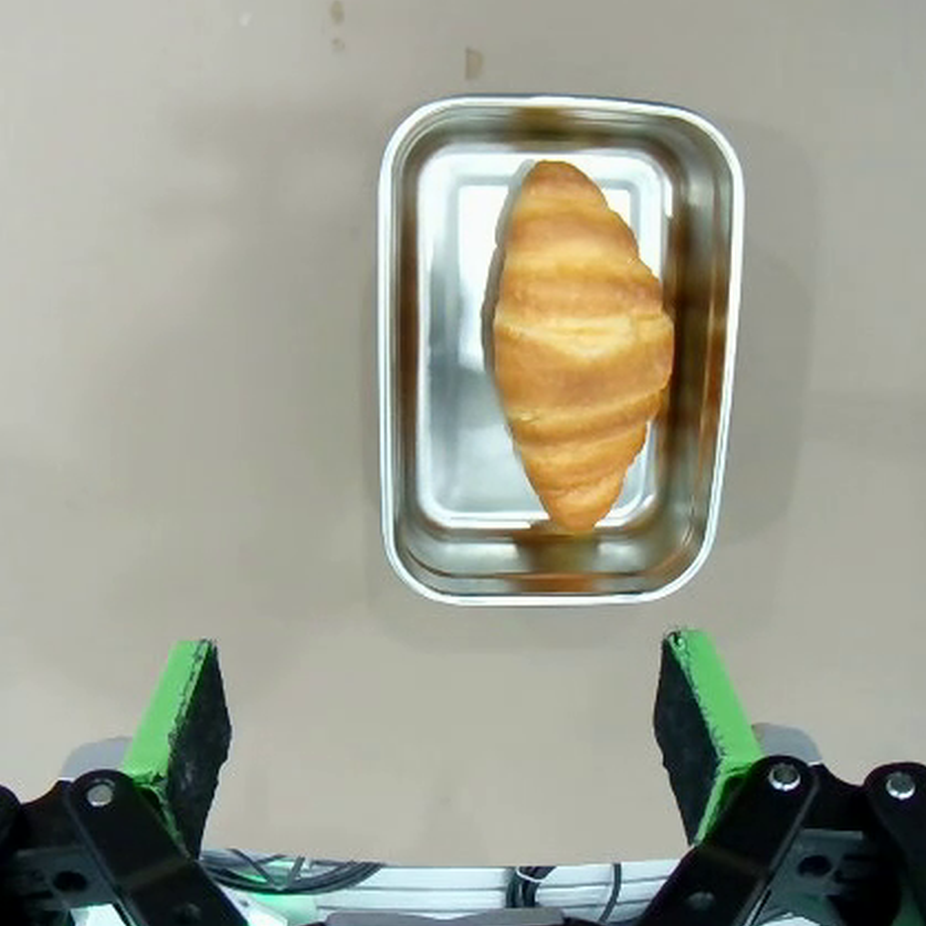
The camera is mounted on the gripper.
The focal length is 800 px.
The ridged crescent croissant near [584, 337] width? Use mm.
67

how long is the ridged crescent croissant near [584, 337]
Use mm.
140

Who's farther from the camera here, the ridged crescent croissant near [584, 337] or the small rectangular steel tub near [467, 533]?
small rectangular steel tub

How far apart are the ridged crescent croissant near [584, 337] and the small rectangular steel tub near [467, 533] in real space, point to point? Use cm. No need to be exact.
11

